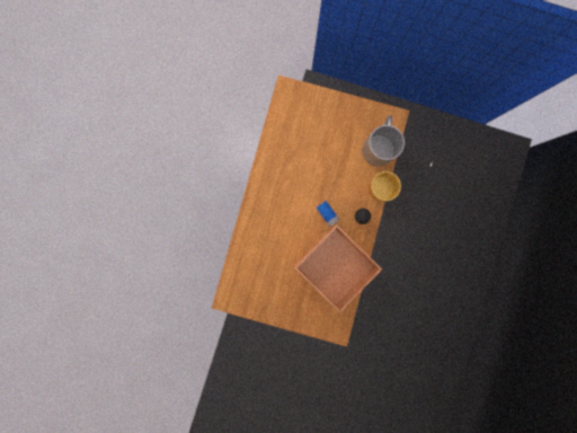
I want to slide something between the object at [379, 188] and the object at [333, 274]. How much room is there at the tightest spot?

122 millimetres

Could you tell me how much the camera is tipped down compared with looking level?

87°

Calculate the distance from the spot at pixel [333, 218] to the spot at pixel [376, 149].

224 millimetres

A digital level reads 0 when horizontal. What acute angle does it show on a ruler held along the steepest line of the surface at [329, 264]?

0°

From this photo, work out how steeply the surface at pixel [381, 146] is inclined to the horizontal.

0°

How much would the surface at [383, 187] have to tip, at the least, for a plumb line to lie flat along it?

90°

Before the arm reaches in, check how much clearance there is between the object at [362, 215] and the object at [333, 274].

48 millimetres

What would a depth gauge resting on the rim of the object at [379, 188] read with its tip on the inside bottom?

43 millimetres

